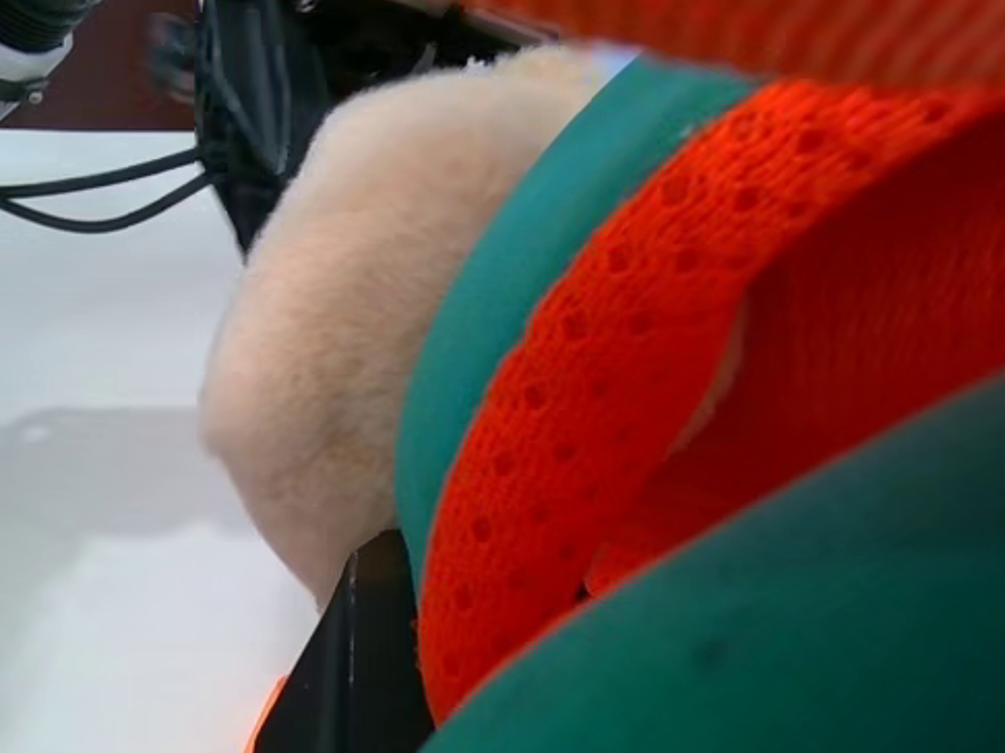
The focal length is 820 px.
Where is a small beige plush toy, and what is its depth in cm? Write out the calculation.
Location: (418, 160)
Opposite edges: (257, 526), (475, 66)
Span in the image = √((475 − 257)² + (526 − 66)²) = 509 px
Physical span ≈ 5.8 cm
Depth = focal length × physical span / span in the image = 820 × 5.8 / 509 = 9.3 cm
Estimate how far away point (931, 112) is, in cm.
5.2
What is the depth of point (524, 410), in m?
0.06
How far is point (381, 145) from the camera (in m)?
0.09
